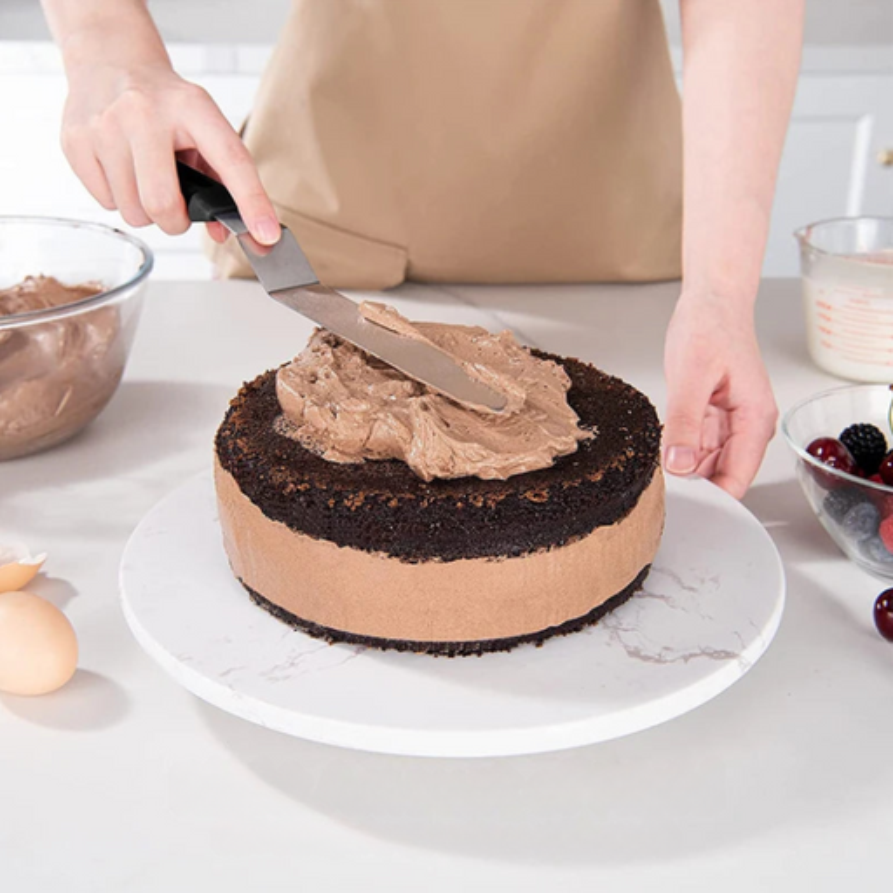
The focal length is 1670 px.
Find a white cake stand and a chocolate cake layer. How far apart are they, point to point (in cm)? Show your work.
White cake stand: at (461, 695), depth ≈ 69.2 cm
Chocolate cake layer: at (447, 504), depth ≈ 70.9 cm
Offset across the image ≈ 7.8 cm
Depth offset = 70.9 − 69.2 = 1.7 cm
Total distance = √(offset across the image² + depth offset²) = √(7.8² + 1.7²) = 8.0 cm
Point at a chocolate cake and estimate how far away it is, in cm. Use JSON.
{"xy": [442, 529], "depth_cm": 71.0}
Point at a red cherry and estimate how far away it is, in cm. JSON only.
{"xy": [832, 459], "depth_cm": 86.7}
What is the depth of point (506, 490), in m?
0.719
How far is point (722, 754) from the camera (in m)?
0.718
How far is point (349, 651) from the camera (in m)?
0.727
